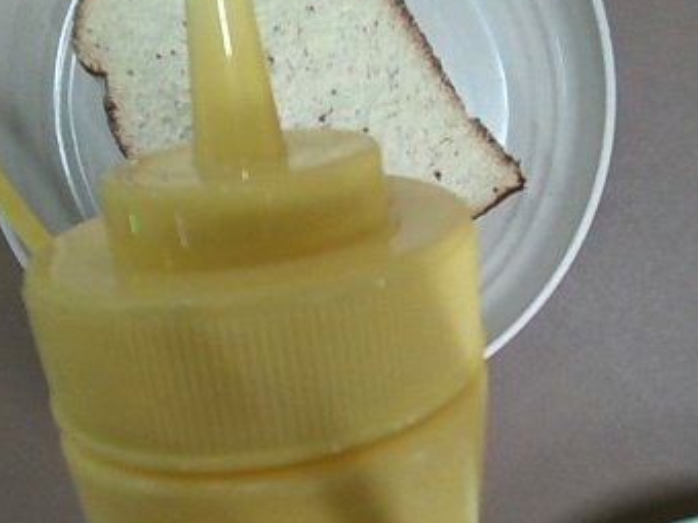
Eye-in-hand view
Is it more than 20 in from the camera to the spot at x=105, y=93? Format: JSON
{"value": false}
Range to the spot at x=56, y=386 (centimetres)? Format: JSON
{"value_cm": 9.1}
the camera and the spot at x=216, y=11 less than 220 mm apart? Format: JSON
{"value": true}
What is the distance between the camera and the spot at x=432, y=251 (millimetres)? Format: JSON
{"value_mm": 232}
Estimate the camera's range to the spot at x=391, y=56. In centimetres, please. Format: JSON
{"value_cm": 26.0}
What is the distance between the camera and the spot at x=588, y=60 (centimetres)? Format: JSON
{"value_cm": 25.2}
